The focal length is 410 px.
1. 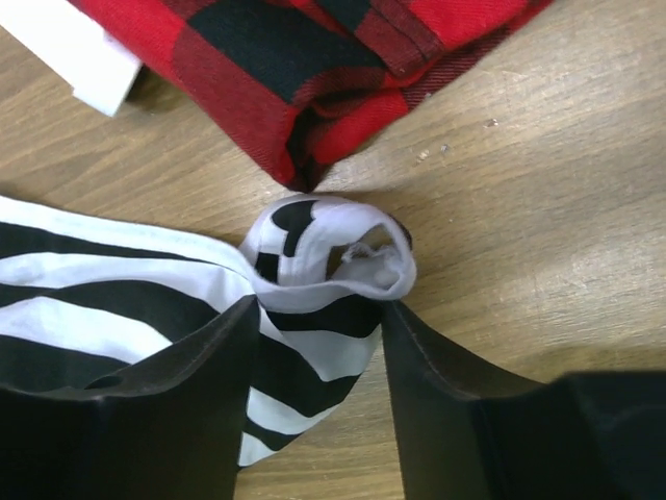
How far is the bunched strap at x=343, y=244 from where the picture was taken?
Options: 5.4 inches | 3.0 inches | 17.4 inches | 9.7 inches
5.4 inches

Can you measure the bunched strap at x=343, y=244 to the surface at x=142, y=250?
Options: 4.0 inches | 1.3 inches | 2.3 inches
4.0 inches

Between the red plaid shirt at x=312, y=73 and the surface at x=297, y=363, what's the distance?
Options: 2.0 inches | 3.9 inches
3.9 inches

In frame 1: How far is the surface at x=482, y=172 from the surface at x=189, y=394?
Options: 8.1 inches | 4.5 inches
4.5 inches

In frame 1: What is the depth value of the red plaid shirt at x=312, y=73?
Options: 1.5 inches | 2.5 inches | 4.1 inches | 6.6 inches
4.1 inches

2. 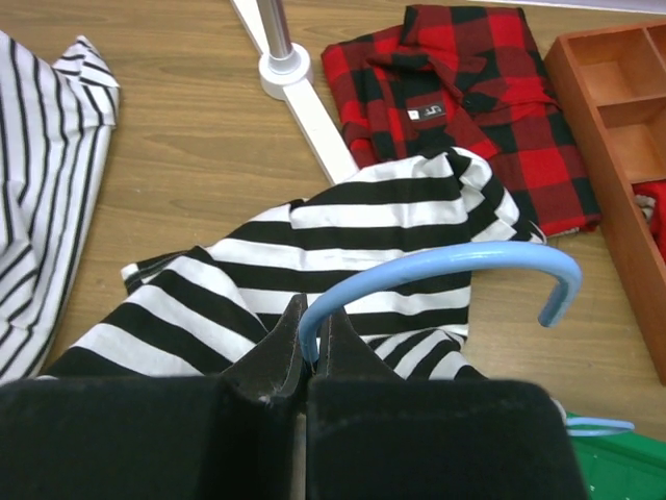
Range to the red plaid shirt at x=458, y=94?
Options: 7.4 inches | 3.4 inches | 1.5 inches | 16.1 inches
16.1 inches

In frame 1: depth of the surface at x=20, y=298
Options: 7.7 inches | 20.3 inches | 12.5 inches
7.7 inches

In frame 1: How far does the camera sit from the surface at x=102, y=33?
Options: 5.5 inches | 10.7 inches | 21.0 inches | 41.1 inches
5.5 inches

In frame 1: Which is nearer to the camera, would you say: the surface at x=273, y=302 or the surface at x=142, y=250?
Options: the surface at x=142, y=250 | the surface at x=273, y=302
the surface at x=273, y=302

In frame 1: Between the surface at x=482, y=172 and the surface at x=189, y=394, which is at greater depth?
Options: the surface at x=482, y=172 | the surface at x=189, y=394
the surface at x=482, y=172

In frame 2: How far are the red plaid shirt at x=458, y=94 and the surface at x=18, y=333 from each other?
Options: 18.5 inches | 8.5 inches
18.5 inches

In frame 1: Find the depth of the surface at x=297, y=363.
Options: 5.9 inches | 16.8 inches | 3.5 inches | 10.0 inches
5.9 inches

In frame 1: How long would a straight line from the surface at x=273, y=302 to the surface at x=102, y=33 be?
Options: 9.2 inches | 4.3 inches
4.3 inches

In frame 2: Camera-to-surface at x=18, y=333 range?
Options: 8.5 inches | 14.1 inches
14.1 inches

